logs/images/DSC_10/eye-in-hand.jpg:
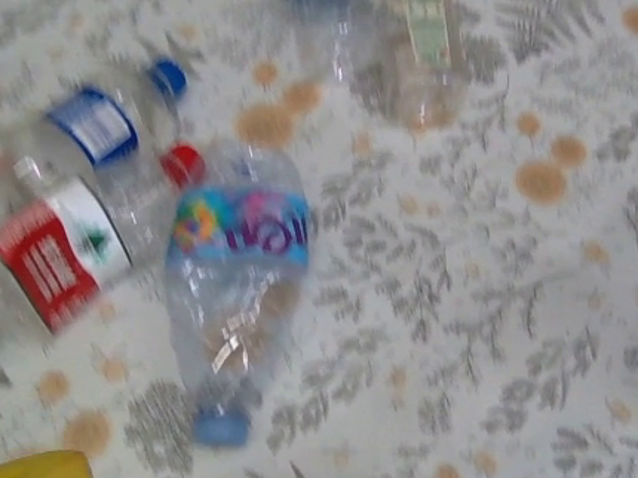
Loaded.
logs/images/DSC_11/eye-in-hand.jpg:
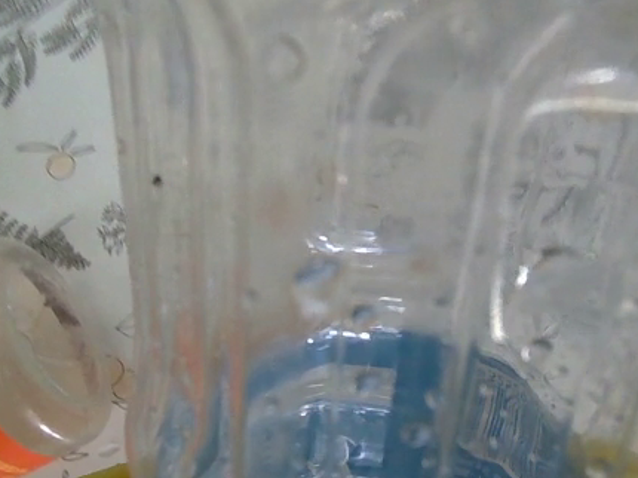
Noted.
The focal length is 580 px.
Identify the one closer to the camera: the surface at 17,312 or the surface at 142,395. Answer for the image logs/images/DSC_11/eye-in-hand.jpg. surface at 17,312
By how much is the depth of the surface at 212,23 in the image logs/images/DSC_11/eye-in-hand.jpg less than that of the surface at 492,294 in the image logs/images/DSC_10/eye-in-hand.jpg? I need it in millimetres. 200
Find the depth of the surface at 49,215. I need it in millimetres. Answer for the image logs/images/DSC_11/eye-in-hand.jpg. 187
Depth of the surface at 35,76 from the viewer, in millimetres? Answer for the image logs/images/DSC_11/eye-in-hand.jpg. 190
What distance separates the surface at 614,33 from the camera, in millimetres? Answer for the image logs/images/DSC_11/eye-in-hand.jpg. 214
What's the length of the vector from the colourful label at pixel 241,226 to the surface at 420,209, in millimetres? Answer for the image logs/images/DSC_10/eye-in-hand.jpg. 141
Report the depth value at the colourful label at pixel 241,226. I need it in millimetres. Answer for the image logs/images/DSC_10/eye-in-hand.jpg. 365
